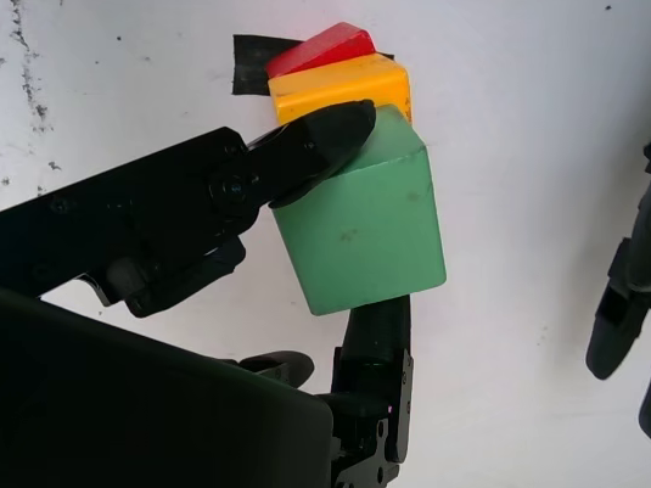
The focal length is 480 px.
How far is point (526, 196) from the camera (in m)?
0.305
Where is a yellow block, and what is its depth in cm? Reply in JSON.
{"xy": [374, 78], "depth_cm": 17.0}
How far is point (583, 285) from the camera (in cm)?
34.6
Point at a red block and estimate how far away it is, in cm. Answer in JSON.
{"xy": [344, 41], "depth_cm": 20.4}
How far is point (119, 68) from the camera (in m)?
0.247
